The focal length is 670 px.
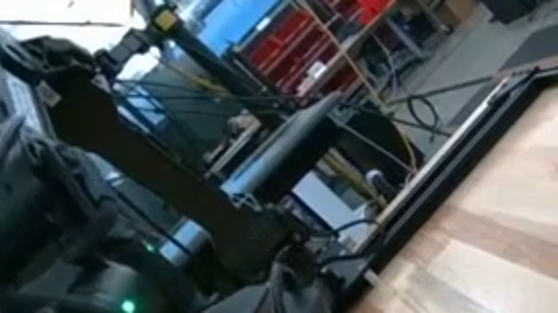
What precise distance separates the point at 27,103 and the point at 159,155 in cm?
20.7

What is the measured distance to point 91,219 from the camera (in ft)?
1.18

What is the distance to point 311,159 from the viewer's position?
1236 mm

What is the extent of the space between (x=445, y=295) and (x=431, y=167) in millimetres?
301

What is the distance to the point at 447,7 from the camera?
508.5 cm

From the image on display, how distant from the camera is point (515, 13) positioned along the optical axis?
192.74 inches

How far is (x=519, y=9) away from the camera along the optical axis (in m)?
4.86

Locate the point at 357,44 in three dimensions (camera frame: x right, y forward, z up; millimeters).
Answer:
(599, 5012, 829)

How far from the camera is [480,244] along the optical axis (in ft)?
1.95

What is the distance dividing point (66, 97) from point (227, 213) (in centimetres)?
19.5

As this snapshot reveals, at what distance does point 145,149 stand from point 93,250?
312mm

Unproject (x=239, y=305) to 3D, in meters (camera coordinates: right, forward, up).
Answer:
(-0.005, 0.098, -0.022)

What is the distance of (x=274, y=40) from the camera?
16.190 ft

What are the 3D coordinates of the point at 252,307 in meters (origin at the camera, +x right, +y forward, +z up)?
(-0.003, 0.097, -0.022)

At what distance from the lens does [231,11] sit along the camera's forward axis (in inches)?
192.56

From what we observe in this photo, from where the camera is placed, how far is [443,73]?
5.28 metres
